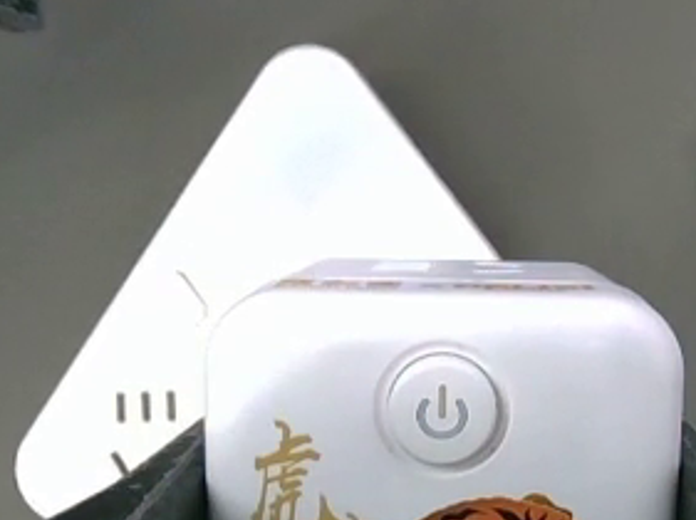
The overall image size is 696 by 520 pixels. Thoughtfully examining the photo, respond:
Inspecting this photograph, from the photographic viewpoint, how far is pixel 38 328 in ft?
0.94

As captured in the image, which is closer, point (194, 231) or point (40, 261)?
point (194, 231)

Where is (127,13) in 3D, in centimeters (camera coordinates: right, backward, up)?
(-6.6, -31.1, 7.5)

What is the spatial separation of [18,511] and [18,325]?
0.171 feet

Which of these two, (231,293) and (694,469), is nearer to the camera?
(694,469)

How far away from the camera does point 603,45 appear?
0.28m

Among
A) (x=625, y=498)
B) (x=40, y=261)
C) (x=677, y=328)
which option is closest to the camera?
(x=625, y=498)

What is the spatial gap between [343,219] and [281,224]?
0.62 inches

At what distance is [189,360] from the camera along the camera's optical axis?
238mm

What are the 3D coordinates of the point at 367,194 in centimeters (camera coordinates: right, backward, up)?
(0.5, -23.8, 1.6)

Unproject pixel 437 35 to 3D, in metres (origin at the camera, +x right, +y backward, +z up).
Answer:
(0.027, -0.291, 0.066)

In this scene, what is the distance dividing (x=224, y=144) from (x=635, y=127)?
115mm

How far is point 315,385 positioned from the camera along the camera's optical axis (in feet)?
0.36

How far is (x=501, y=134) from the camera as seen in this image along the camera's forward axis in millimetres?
279

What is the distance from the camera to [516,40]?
0.29 metres

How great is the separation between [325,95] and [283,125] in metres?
0.01

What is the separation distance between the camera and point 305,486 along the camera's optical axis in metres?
0.11

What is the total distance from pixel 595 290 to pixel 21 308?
21.2cm

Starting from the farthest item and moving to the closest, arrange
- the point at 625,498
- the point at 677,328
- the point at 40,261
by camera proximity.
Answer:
1. the point at 40,261
2. the point at 677,328
3. the point at 625,498

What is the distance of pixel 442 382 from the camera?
11.0 cm

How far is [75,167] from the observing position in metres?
0.30

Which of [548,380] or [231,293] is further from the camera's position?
[231,293]

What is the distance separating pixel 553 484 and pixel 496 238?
0.545ft
